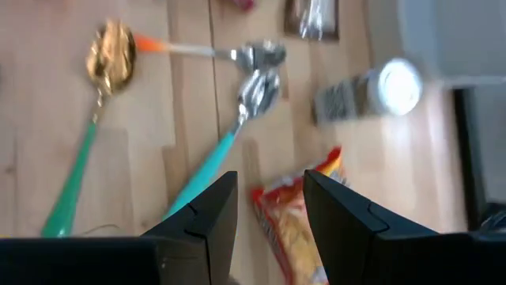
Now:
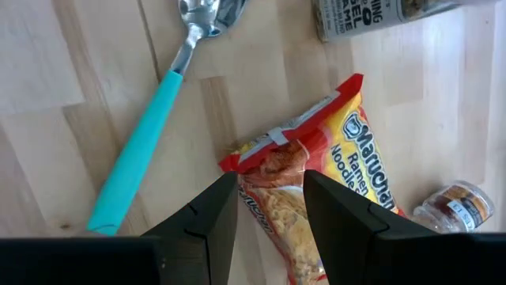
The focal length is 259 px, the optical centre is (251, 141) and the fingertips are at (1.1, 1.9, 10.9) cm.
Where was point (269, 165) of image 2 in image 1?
[282, 197]
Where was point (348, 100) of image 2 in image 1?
[332, 162]
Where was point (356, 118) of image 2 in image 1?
[337, 174]
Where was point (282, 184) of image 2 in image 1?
[289, 210]
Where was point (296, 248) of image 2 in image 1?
[296, 261]
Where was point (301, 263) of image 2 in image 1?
[300, 275]
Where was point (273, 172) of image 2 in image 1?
[284, 202]
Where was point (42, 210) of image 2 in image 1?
[134, 214]
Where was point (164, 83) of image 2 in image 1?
[222, 140]
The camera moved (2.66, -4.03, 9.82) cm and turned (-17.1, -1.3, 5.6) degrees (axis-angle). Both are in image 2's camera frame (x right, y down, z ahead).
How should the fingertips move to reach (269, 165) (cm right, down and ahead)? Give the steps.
In image 1: (282, 197)
Lens distortion: small
Without the rotation = (282, 197) rotated by (17.1, 1.3, -5.6) degrees = (289, 115)
Disparity in y = 115 - 165 = -50 px
Pixels from centre = 115 - 141 = -26 px
Depth = (focal length · move down - pixels from centre · move ahead) / disparity = (259 · (-4.03) - (-26) · 9.82) / (-50) = (-1043.77 - (-255.32)) / (-50) = -788.45 / (-50) = 15.8 cm
Right of the camera = (x - centre x) · depth / focal length = (269 - 251) · 15.8 / 259 = 1.1 cm
Down from the camera = (y - centre y) · depth / focal length = (165 - 141) · 15.8 / 259 = 1.5 cm
From the fingertips = (right, down, depth) - fingertips = (1.1, 1.5, 15.8) - (1.1, 1.9, 10.9) = (0.0, -0.4, 4.9) cm
Would the fingertips close on that exact spot? no
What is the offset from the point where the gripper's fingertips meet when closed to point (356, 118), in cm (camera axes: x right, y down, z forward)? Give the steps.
In image 1: (337, 174)
Lens distortion: small
Without the rotation = (337, 174) rotated by (17.1, 1.3, -5.6) degrees = (344, 87)
Disparity in y = 87 - 118 = -31 px
Pixels from centre = 87 - 141 = -54 px
Depth = (focal length · move down - pixels from centre · move ahead) / disparity = (259 · (-4.03) - (-54) · 9.82) / (-31) = (-1043.77 - (-530.28)) / (-31) = -513.49 / (-31) = 16.6 cm
Right of the camera = (x - centre x) · depth / focal length = (356 - 251) · 16.6 / 259 = 6.7 cm
Down from the camera = (y - centre y) · depth / focal length = (118 - 141) · 16.6 / 259 = -1.5 cm
From the fingertips = (right, down, depth) - fingertips = (6.7, -1.5, 16.6) - (1.1, 1.9, 10.9) = (5.6, -3.4, 5.7) cm
Would the fingertips close on that exact spot? no
